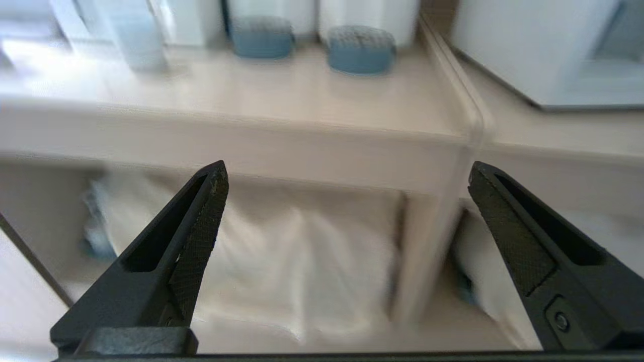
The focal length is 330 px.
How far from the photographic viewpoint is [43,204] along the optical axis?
2.370 feet

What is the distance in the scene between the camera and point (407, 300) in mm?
667

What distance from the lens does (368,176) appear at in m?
0.472

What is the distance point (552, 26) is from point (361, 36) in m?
0.288

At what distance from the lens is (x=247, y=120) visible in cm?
43.5

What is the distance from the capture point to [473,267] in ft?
2.407

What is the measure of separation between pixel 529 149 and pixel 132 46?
0.590 m

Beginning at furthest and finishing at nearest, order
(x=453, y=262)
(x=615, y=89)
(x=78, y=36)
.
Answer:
1. (x=453, y=262)
2. (x=78, y=36)
3. (x=615, y=89)

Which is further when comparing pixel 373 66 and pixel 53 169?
pixel 53 169

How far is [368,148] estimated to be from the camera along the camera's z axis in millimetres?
439

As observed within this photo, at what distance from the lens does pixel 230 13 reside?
70.2cm

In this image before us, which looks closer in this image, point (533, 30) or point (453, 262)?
point (533, 30)

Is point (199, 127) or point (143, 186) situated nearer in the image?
point (199, 127)

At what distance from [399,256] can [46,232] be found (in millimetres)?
803

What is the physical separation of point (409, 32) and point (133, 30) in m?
0.505

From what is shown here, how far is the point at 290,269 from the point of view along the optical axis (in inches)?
28.64

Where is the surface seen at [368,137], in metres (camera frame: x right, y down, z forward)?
(0.061, -0.061, 0.427)

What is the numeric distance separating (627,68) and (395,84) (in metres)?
0.325

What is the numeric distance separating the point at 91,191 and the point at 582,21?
1.023 metres

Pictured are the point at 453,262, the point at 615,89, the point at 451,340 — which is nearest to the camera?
the point at 615,89

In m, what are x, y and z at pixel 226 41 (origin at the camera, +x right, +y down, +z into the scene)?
(-0.201, -0.300, 0.690)

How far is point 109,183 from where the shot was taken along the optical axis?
802mm

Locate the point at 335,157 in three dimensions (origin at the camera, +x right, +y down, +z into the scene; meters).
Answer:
(0.019, -0.037, 0.455)
